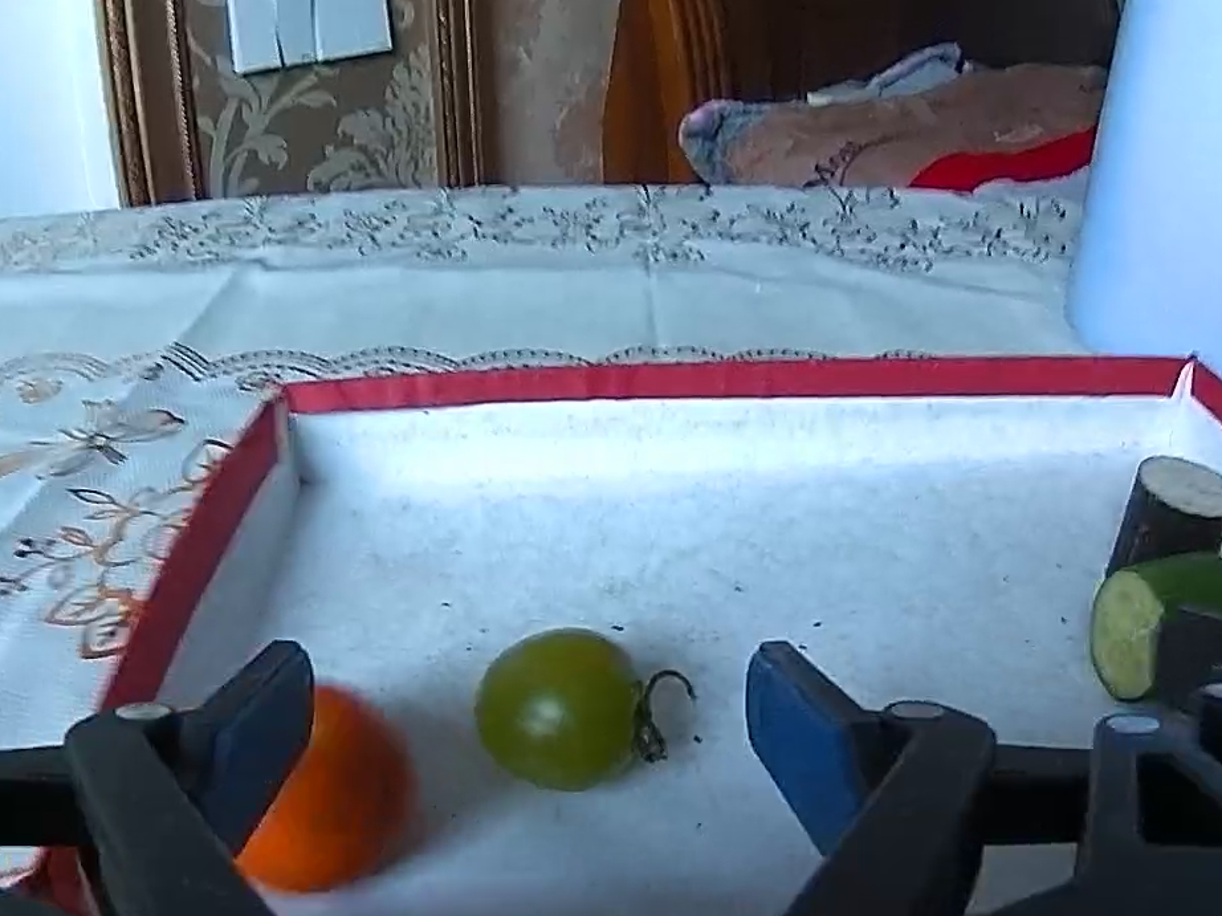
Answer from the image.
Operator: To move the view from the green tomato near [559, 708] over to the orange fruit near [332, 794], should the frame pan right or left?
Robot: left
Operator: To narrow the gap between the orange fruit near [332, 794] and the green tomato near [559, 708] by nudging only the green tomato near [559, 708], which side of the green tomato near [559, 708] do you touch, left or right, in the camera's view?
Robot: right
